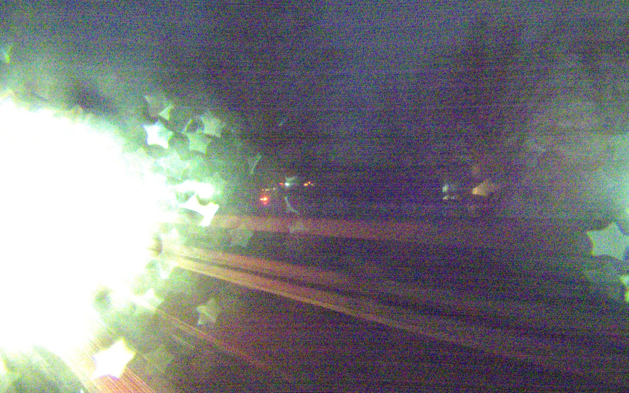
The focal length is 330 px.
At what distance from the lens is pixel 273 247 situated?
15887 millimetres

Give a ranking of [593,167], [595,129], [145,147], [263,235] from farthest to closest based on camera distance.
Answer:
[145,147], [593,167], [595,129], [263,235]

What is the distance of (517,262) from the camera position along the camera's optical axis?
2152mm

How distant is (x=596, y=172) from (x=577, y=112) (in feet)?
15.7

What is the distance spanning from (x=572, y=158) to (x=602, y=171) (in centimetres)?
192

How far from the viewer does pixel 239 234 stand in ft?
13.8

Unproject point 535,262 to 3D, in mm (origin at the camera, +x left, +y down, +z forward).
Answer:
(-1443, 416, 2087)

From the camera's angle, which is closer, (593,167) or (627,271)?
(627,271)

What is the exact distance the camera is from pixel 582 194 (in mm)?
16343

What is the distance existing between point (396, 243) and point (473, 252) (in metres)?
0.59

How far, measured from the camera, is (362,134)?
21.6 meters

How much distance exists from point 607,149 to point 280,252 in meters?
17.4

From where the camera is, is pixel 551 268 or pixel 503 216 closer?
pixel 551 268

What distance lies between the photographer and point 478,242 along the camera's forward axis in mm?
2286

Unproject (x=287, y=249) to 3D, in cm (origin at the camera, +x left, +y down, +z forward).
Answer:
(122, 295, 1827)

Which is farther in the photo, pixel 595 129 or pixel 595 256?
pixel 595 129

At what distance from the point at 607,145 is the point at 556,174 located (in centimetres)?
410

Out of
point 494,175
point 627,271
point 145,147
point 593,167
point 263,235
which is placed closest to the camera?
point 627,271

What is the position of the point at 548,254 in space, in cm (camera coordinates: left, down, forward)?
(-150, 36, 205)

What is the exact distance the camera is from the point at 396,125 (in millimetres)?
20977

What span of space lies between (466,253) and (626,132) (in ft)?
66.7

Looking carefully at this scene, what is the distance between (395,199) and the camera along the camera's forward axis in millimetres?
21393

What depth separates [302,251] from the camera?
18.9m
